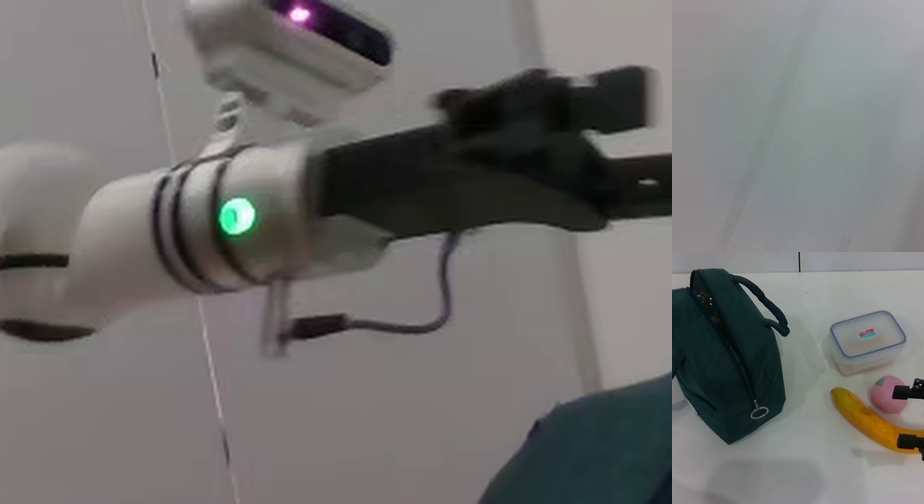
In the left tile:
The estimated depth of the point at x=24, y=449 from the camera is 1.60 m.
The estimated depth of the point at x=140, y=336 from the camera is 1.56 m.
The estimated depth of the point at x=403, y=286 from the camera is 1.52 m.
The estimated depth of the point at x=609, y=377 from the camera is 1.51 m.
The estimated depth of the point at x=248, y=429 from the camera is 1.57 m.
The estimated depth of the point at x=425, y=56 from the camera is 1.48 m.
